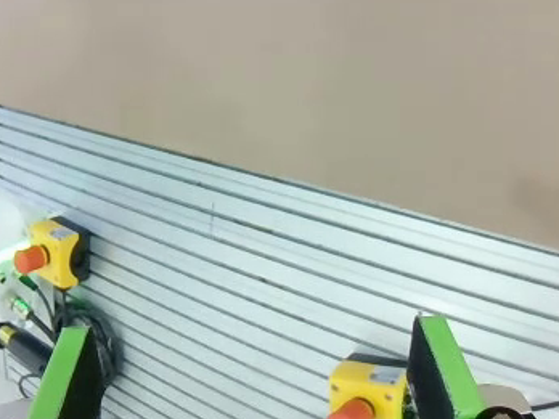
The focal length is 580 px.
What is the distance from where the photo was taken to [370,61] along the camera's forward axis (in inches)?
15.36

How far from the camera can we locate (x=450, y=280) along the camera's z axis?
1.784ft

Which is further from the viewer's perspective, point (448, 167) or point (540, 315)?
point (540, 315)

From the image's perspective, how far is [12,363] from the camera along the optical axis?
1022 mm

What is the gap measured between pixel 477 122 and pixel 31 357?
85.1 cm

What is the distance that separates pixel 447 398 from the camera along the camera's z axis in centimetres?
12.2

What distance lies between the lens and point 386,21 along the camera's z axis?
14.84 inches

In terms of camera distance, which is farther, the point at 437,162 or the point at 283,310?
the point at 283,310

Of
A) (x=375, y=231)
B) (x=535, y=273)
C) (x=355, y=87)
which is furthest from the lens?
(x=375, y=231)

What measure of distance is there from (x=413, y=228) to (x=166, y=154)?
1.035ft

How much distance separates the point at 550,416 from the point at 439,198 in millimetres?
275

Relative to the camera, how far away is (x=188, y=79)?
1.559ft

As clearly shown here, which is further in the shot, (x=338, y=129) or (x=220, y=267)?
(x=220, y=267)

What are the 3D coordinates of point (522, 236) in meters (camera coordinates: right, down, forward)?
(0.161, 0.020, 0.365)

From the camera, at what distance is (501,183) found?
1.194 ft

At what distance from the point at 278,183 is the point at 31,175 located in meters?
0.456

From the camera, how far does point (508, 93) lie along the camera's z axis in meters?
0.348

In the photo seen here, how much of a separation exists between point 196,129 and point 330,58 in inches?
5.40

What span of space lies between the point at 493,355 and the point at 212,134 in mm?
341

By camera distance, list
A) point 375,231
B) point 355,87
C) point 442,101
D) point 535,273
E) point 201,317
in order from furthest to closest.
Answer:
point 201,317 > point 375,231 > point 535,273 > point 355,87 > point 442,101

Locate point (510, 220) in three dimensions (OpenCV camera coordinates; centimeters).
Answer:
(15.3, 0.9, 36.7)

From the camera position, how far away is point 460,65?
1.176ft

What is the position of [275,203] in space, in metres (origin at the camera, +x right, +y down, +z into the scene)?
(-0.004, -0.007, 0.630)
